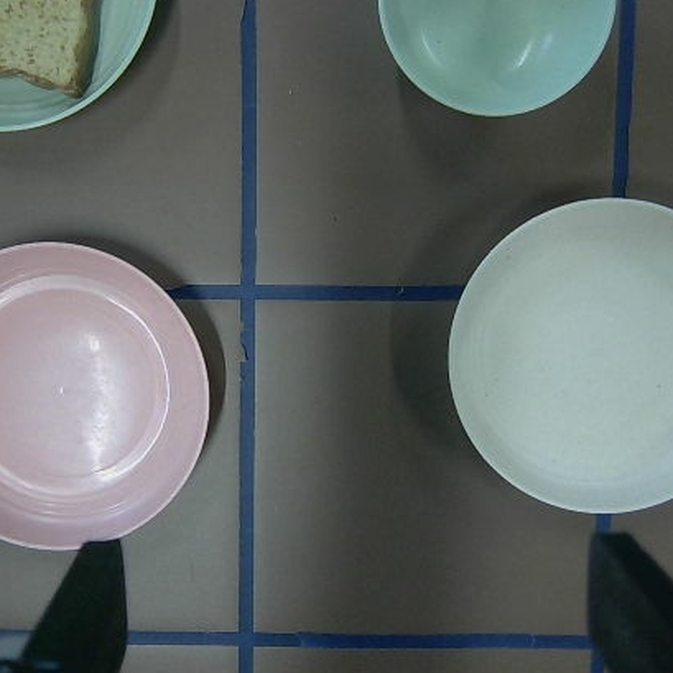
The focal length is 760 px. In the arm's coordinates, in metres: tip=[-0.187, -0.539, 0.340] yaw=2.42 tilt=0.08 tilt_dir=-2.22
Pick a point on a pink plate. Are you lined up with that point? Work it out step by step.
Pink plate: pixel (55, 375)
Where the gripper would land: (318, 349)
Offset right in the image ≈ -0.179 m
Offset up in the image ≈ -0.015 m
Image right, in the arm's axes = (cos(yaw), sin(yaw)) = (cos(2.42), sin(2.42)) = (-0.751, 0.661)
Image up, in the arm's axes = (-sin(yaw), cos(yaw)) = (-0.661, -0.751)
Move = offset right × image right + offset up × image up = -0.179 × (-0.751, 0.661) + (-0.015) × (-0.661, -0.751) = (0.144, -0.107) m
Target = tip + move = (-0.187, -0.539) + (0.144, -0.107) = (-0.043, -0.646) m
Distance to move = √(0.144² + (-0.107)²) = 0.179 m
Lined up (within 0.02 m)? 0.179 ≥ 0.02, so no
